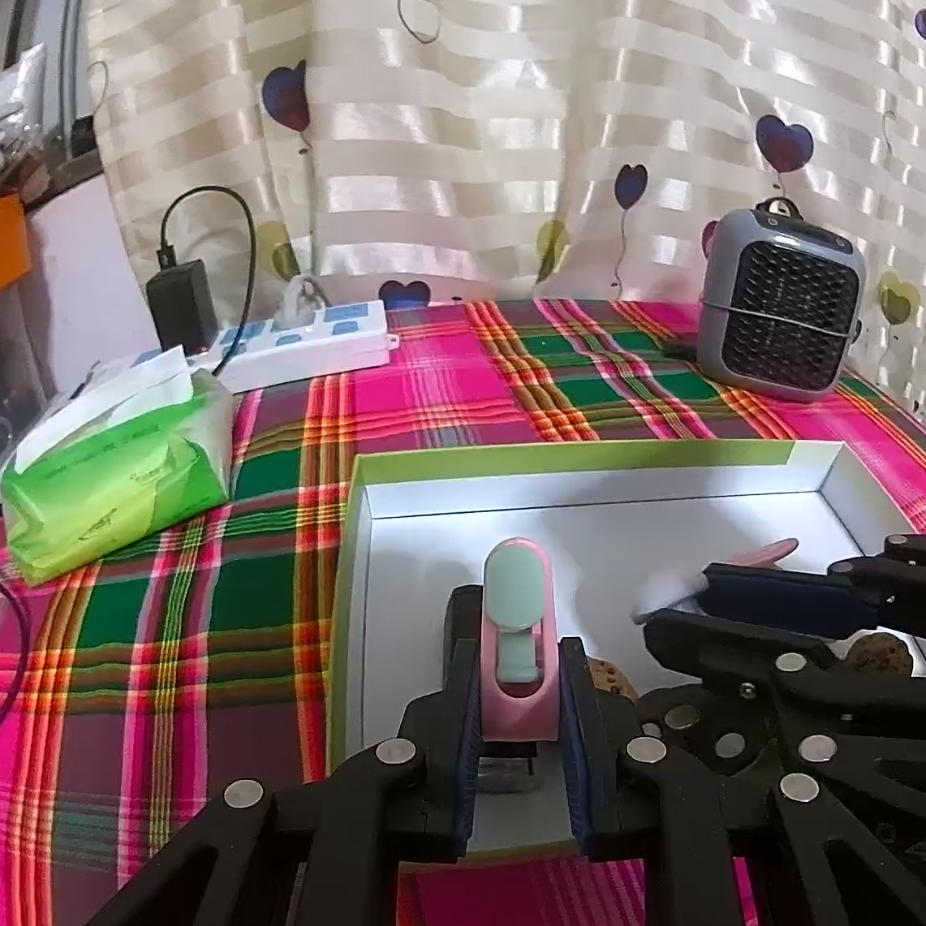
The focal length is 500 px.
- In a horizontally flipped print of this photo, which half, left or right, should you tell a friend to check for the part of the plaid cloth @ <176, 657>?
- Right
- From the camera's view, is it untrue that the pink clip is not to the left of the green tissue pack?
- No
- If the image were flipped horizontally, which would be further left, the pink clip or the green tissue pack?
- The pink clip
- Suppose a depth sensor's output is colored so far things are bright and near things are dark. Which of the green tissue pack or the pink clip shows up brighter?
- The green tissue pack
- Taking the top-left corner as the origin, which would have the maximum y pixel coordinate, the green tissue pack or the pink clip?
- The pink clip
